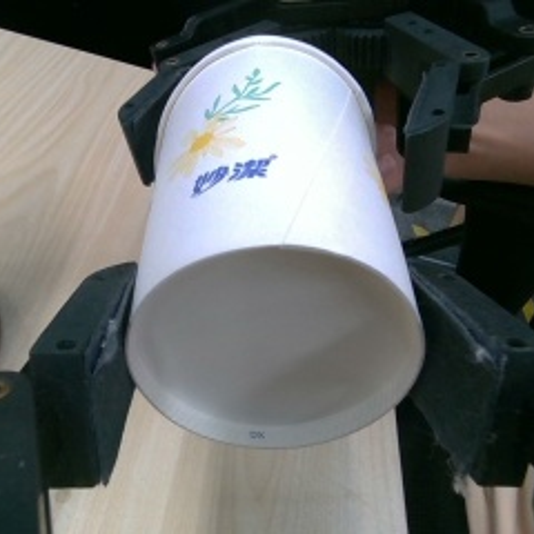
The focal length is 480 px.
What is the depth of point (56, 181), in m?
0.33
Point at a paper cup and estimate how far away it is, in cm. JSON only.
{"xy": [277, 341], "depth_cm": 7.5}
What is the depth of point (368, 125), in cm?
11.5
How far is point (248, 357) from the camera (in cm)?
7.7
